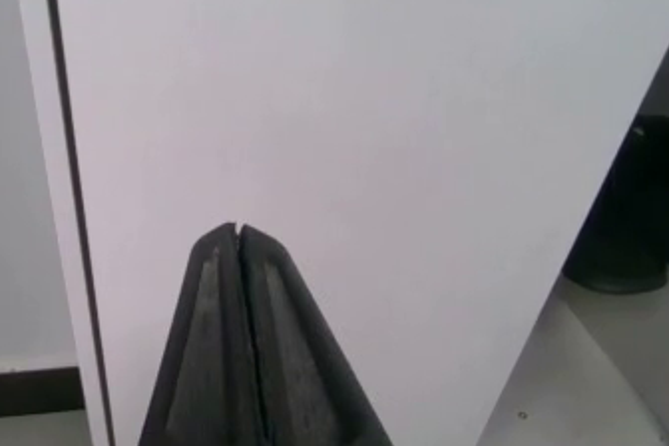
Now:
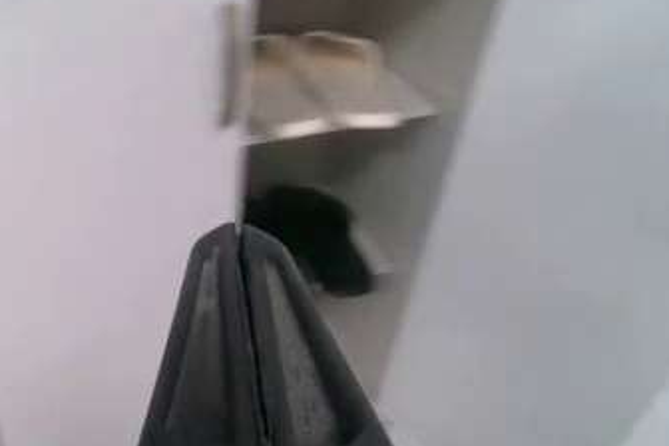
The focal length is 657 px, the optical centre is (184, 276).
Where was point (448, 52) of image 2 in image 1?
out of view
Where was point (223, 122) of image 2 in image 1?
out of view
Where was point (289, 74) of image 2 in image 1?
out of view
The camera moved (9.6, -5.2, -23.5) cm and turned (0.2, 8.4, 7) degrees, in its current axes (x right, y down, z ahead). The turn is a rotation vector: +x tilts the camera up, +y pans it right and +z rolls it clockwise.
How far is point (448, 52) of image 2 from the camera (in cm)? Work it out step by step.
In image 1: out of view, so can't triangulate
Depth ≈ 57.2 cm
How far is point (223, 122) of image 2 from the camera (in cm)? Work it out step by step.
In image 1: out of view, so can't triangulate
Depth ≈ 50.6 cm
